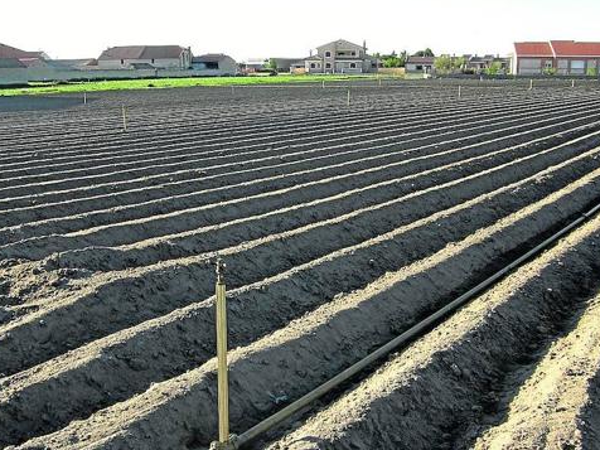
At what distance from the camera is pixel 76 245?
818 centimetres

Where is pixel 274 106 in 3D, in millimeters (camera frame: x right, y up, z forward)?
(-1011, 4650, 29679)

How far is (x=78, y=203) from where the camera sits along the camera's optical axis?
10321 mm

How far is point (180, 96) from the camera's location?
3831 centimetres

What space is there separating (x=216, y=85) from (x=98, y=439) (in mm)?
47771

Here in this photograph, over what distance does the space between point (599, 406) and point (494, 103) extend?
26.3 meters

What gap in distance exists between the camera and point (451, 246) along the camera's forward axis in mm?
8246

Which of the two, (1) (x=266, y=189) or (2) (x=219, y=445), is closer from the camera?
(2) (x=219, y=445)

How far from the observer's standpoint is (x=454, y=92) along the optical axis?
39313 mm

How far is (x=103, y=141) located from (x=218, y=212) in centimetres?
851

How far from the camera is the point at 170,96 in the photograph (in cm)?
3839

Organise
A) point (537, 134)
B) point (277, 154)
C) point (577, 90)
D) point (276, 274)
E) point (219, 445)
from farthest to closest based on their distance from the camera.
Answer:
point (577, 90), point (537, 134), point (277, 154), point (276, 274), point (219, 445)

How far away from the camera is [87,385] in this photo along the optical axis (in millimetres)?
4970

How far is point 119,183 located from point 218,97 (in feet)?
83.4

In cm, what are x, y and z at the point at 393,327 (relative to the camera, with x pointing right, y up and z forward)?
(77, -84, 620)

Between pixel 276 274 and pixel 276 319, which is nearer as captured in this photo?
pixel 276 319

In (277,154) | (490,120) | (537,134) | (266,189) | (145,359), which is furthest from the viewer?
(490,120)

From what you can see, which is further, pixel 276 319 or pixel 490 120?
pixel 490 120

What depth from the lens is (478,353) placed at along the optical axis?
5473 mm

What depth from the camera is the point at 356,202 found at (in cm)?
1038

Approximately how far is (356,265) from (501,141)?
1013 centimetres

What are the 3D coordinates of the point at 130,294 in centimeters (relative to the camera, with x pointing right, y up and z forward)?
(-145, -59, 651)

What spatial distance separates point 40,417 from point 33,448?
0.50m
